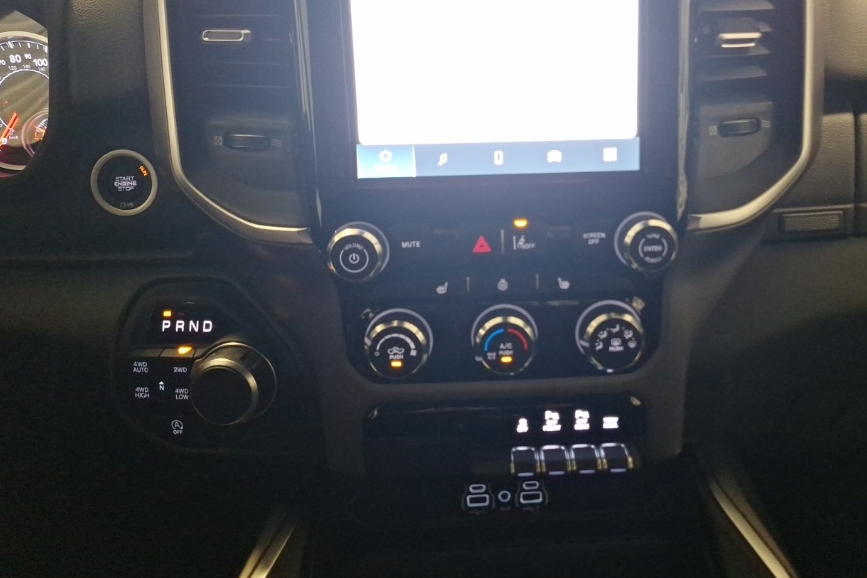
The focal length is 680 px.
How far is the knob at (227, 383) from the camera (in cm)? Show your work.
Edge pixels: (189, 383), (276, 383)
Real span ≈ 5.9 cm
Span in the image = 276 - 189 = 87 px
Distance = focal length * real span / span in the image = 680 * 5.9 / 87 = 46.1 cm
